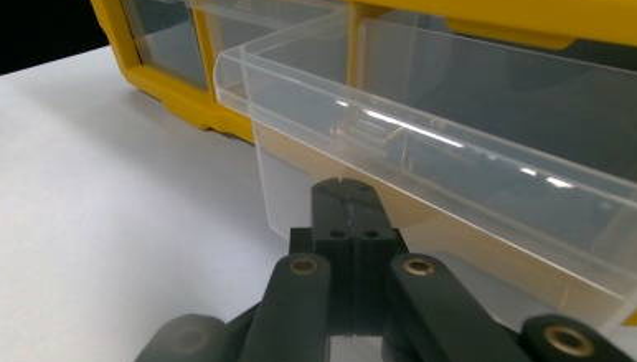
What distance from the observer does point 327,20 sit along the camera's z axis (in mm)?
146

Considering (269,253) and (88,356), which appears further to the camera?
(269,253)

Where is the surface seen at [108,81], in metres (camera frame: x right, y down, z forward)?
(-0.212, -0.100, 0.355)

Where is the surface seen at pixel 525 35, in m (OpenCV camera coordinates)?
(0.066, -0.046, 0.116)

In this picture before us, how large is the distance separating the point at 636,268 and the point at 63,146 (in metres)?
0.322

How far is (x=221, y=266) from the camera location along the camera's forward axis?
0.177 metres

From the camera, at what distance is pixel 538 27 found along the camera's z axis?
109mm

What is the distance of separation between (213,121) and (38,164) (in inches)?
4.97

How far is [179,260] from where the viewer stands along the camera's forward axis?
0.180 meters

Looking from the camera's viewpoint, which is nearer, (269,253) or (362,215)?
(362,215)

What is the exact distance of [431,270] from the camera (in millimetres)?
71

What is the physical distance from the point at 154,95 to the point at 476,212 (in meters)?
0.303

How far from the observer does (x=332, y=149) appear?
9.2cm

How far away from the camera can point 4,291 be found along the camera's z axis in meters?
0.167

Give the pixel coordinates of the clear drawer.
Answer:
(423, 146)

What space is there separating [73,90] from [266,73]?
0.344m

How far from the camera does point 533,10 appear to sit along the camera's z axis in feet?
0.354

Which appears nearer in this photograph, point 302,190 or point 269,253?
point 302,190
